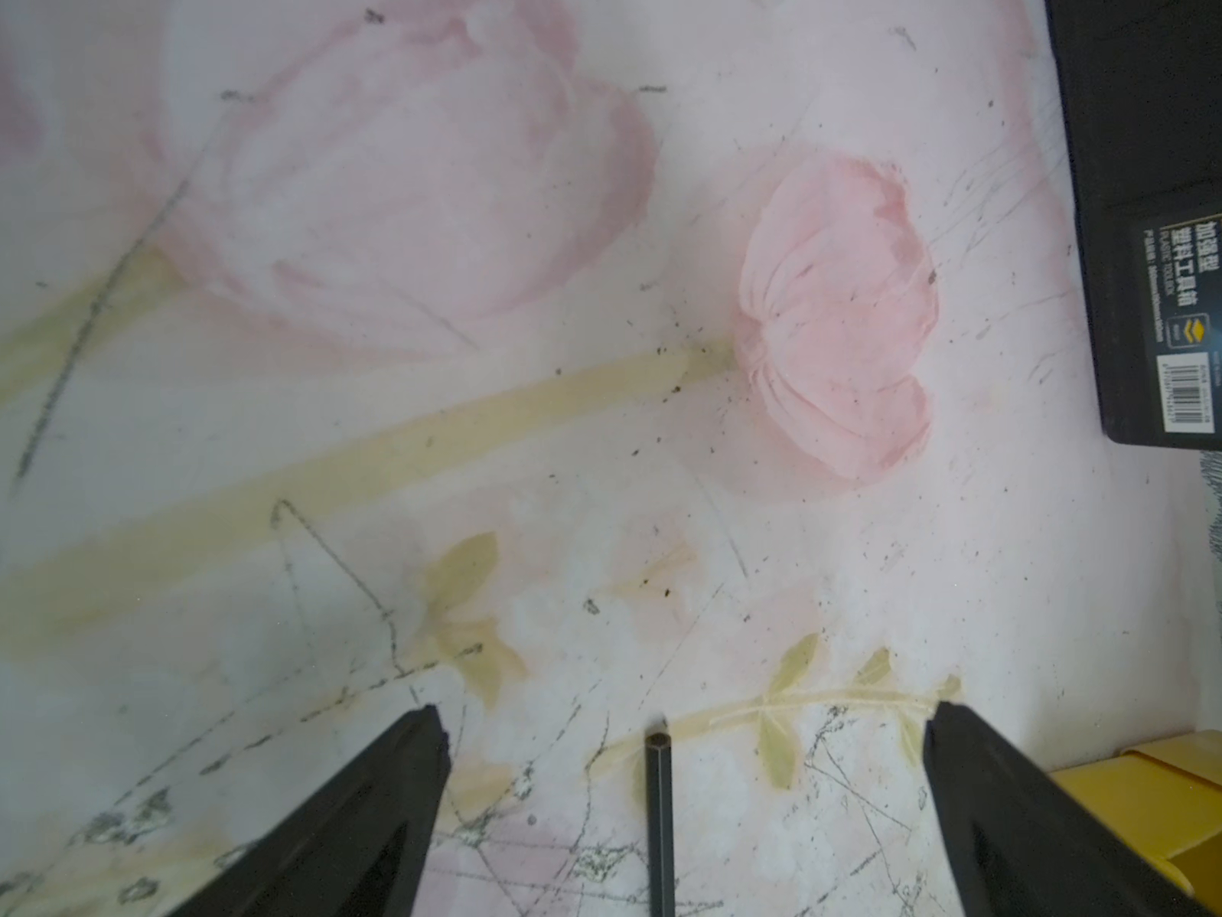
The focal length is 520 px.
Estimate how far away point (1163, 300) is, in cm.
25.8
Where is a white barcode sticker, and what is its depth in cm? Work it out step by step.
Pixel: (1184, 371)
Edge pixels: (1182, 354), (1189, 433)
Span in pixels = √((1189 − 1182)² + (433 − 354)²) = 79 px
Physical span ≈ 4.0 cm
Distance from the camera = focal length × physical span / span in pixels = 520 × 4.0 / 79 = 26.3 cm
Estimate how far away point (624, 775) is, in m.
0.142
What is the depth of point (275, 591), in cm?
9.9
